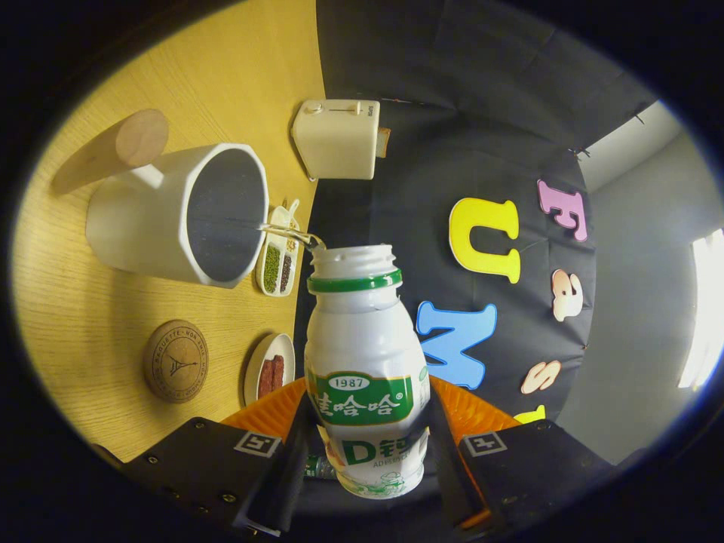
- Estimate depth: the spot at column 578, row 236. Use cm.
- 72.5 centimetres.
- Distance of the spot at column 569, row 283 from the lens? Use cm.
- 69.8 centimetres.
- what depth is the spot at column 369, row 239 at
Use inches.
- 27.6 inches.
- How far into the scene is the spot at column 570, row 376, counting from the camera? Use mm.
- 676 millimetres.
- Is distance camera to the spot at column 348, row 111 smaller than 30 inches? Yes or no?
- Yes.
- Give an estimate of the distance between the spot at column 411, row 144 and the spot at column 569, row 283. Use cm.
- 82.8 centimetres.
